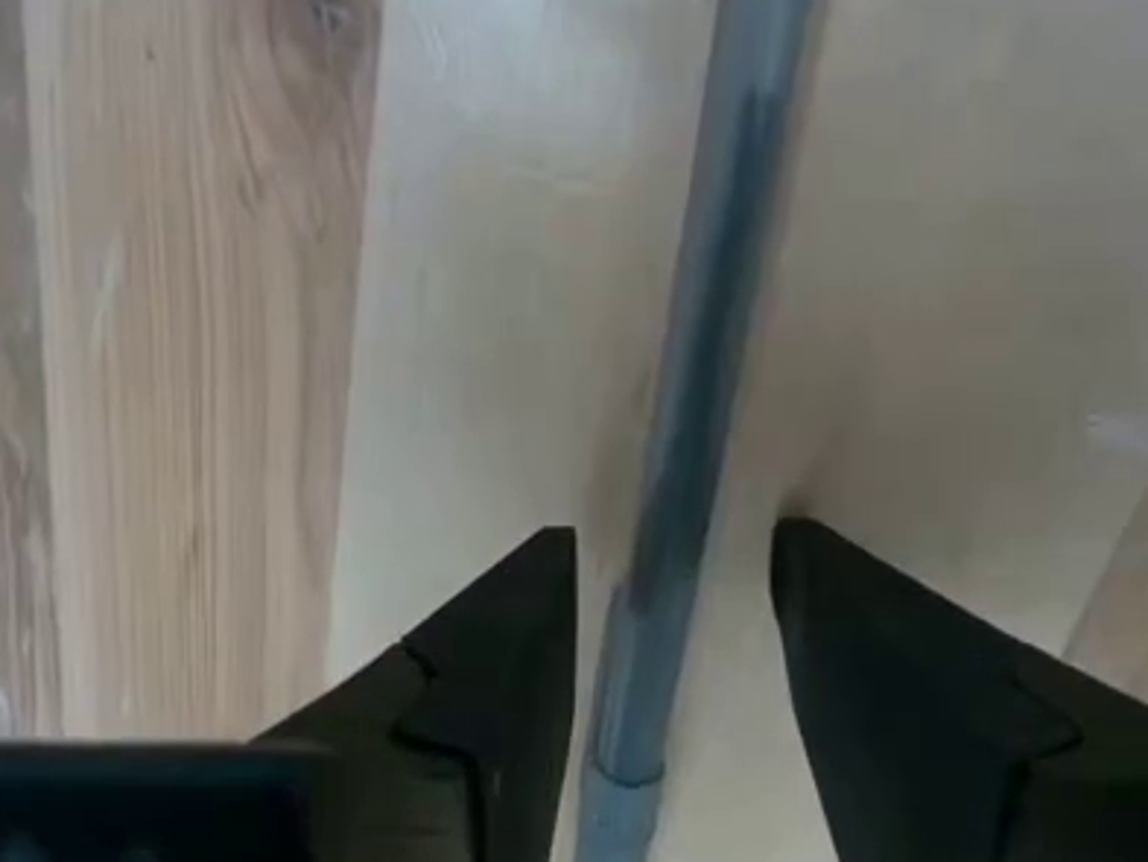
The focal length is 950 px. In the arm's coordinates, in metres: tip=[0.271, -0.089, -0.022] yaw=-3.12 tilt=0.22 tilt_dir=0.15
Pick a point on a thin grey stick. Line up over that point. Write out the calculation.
Thin grey stick: pixel (699, 311)
Spot straight below the gripper: (686, 572)
Error right in the image ≈ 0.002 m
Error up in the image ≈ 0.034 m
Image right, in the arm's axes = (cos(yaw), sin(yaw)) = (cos(-3.12), sin(-3.12)) = (-1.000, -0.022)
Image up, in the arm's axes = (-sin(yaw), cos(yaw)) = (0.022, -1.000)
Move = error right * image right + error up * image up = 0.002 * (-1.000, -0.022) + 0.034 * (0.022, -1.000) = (-0.001, -0.034) m
Target = tip + move = (0.271, -0.089) + (-0.001, -0.034) = (0.270, -0.123) m
Length of the move = sqrt((-0.001)^2 + (-0.034)^2) = 0.034 m
Lined up to begin with (within 0.02 m)? 0.034 >= 0.02, so no
